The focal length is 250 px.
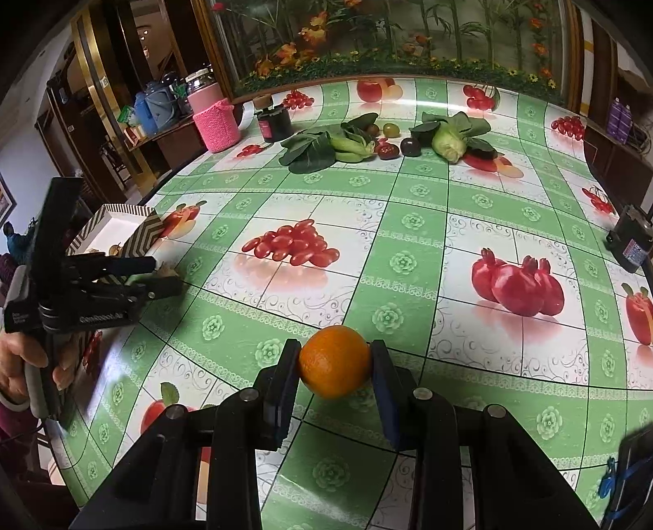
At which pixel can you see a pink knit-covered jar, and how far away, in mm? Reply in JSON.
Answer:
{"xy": [215, 121], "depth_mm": 403}

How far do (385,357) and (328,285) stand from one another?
0.307ft

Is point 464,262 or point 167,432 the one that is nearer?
point 167,432

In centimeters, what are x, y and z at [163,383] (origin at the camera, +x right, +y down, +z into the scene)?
(-12.9, 9.0, 15.2)

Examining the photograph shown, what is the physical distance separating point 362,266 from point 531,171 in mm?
294

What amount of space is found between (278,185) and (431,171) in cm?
18.3

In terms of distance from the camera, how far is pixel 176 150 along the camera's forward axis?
1313 millimetres

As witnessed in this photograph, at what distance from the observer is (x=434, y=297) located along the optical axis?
0.163 meters

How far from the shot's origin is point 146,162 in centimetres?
158.3

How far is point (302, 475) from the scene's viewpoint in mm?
103

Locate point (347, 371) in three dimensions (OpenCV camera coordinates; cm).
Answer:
(0.9, 4.4, 9.8)

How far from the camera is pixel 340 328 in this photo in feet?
0.367

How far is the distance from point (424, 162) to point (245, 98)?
1.277 meters

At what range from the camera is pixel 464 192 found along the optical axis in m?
0.231

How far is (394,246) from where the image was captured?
0.651ft

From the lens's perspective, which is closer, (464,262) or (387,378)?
(387,378)

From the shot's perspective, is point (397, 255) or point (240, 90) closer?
point (397, 255)

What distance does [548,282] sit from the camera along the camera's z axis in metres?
0.146

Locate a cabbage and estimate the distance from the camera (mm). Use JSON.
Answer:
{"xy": [449, 144], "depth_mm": 256}

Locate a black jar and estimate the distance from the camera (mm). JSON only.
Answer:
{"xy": [276, 123], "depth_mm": 387}
